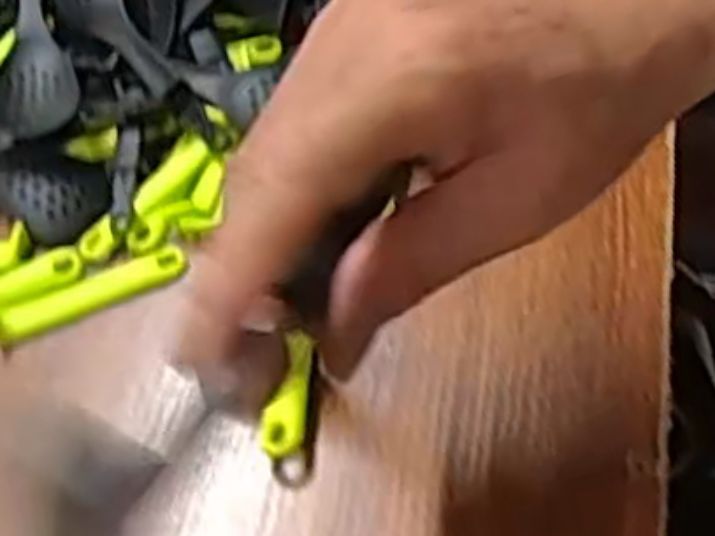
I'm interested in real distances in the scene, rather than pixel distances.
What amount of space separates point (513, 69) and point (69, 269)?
0.767ft

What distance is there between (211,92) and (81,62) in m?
0.07

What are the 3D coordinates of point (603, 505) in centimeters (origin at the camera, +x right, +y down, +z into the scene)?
(7.4, 7.2, 38.3)

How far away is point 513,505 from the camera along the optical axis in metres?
0.39

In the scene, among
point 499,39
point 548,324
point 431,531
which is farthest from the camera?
point 548,324

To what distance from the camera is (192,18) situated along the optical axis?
0.52 metres

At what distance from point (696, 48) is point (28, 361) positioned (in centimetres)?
25.6

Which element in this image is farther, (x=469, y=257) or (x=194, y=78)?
(x=194, y=78)

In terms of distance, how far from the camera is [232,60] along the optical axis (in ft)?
1.73

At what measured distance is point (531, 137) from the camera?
29.7 centimetres

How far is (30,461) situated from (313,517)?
0.335ft

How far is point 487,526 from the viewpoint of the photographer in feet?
1.26

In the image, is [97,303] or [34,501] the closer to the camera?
[34,501]

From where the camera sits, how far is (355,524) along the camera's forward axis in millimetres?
390

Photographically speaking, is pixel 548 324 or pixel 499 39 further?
pixel 548 324

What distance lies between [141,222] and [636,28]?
0.734 ft

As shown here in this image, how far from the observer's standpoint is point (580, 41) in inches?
11.76

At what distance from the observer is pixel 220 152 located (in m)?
0.48

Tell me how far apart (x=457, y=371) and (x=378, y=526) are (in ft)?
0.20

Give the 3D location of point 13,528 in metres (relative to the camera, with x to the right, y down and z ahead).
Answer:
(-0.114, 0.086, 0.402)

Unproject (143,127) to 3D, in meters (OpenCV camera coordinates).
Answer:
(-0.087, -0.057, 0.500)

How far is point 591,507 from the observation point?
0.38 metres

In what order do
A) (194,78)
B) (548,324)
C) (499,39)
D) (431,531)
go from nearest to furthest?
(499,39) → (431,531) → (548,324) → (194,78)
